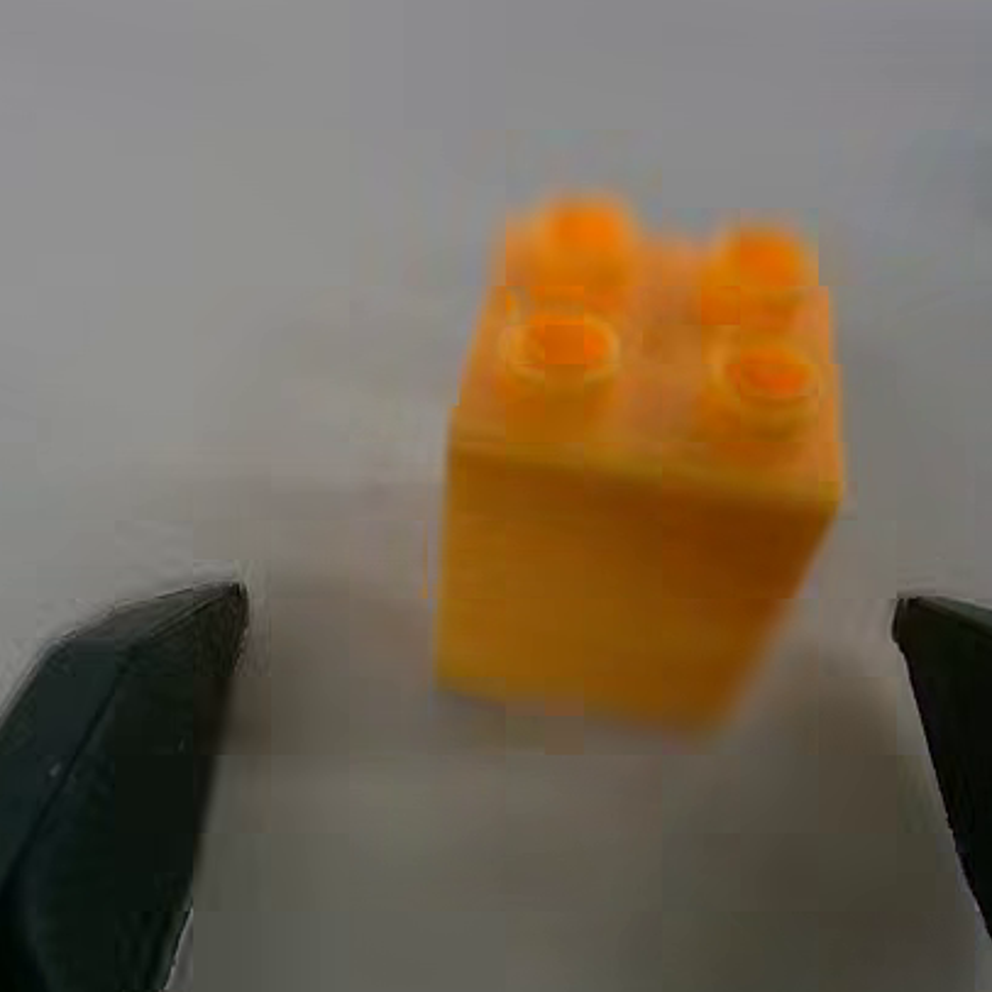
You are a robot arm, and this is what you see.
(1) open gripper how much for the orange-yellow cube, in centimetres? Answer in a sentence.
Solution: The width of the orange-yellow cube is 3.2 cm.
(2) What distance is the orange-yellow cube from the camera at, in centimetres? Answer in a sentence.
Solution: Relative to the camera, the orange-yellow cube sits at a depth of 7.9 cm.
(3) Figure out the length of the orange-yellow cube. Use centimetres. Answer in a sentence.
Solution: The overall length of the orange-yellow cube works out to 4.8 cm.
